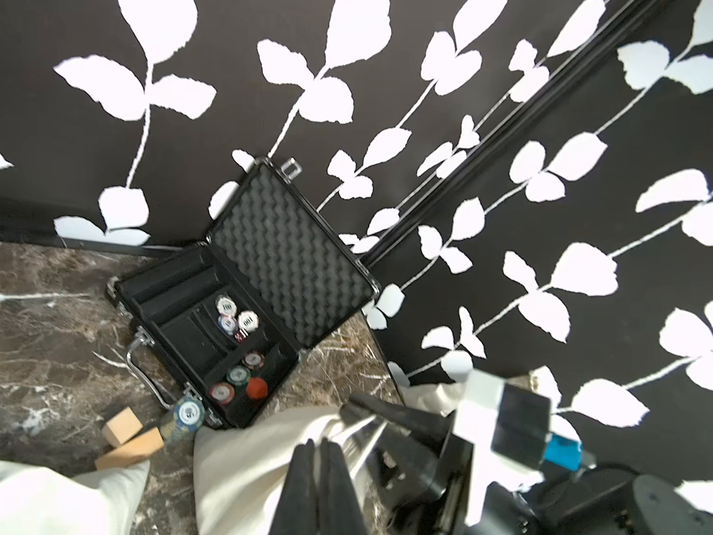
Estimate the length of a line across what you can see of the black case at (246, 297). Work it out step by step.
Real span: about 36.2 cm
Opposite edges: (144, 381), (330, 229)
Span in pixels = sqrt((330 - 144)^2 + (381 - 229)^2) = 240 px
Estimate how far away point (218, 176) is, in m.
0.56
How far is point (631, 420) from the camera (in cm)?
57.9
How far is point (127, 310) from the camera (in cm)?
47.0
